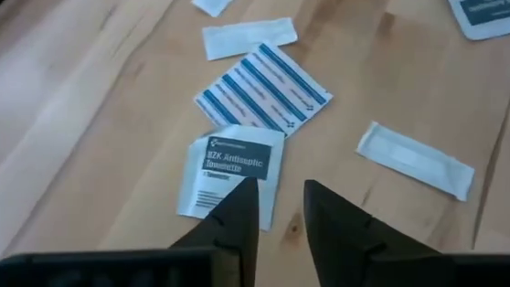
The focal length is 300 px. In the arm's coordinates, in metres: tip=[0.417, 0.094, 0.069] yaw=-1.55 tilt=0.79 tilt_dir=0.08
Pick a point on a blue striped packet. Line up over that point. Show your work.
Blue striped packet: pixel (263, 86)
Where the gripper would land: (282, 218)
Gap right in the picture ~ -0.009 m
Gap up in the picture ~ 0.080 m
Picture right, in the arm's axes = (cos(yaw), sin(yaw)) = (cos(-1.55), sin(-1.55)) = (0.021, -1.000)
Picture up, in the arm's axes = (-sin(yaw), cos(yaw)) = (1.000, 0.021)
Move = gap right * picture right + gap up * picture up = -0.009 * (0.021, -1.000) + 0.080 * (1.000, 0.021) = (0.080, 0.011) m
Target = tip + move = (0.417, 0.094) + (0.080, 0.011) = (0.497, 0.105) m
Distance to move = sqrt(0.080**2 + 0.011**2) = 0.081 m
Lined up to begin with (within 0.02 m)? 0.081 >= 0.02, so no
